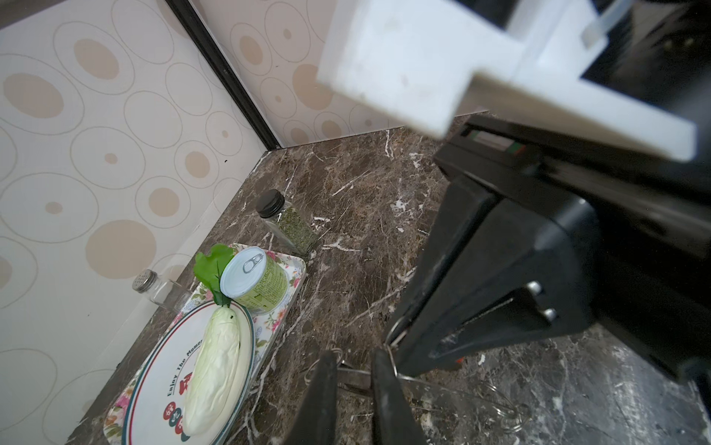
- depth from camera for the spice jar at pixel (287, 226)
Measure in meters.
- 0.374 m.
- Depth to pixel (487, 292), please. Measure in meters.
- 0.085 m.
- Any idea how far the spice jar at pixel (287, 226) is from pixel (196, 32)? Measure in meters.
- 0.513 m.
- Give me the range from the camera to pixel (483, 430). Measure in meters.
- 0.214 m.
